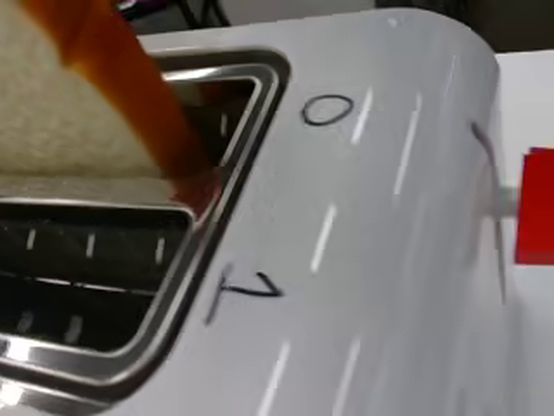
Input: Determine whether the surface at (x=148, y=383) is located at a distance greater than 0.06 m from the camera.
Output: yes
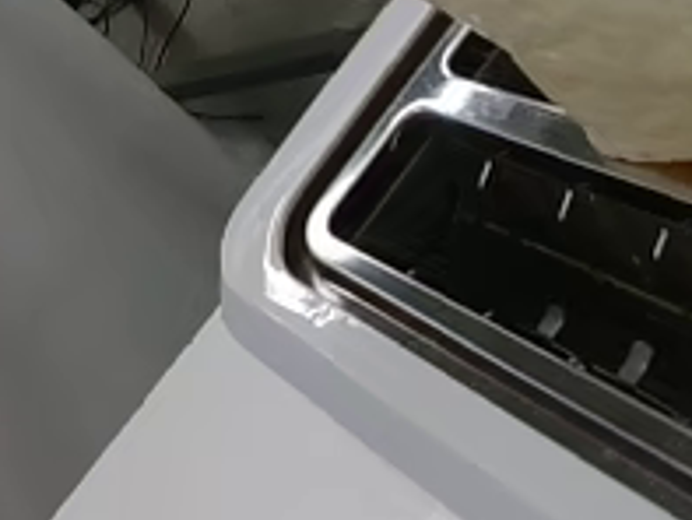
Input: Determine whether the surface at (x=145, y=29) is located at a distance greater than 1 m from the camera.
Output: yes
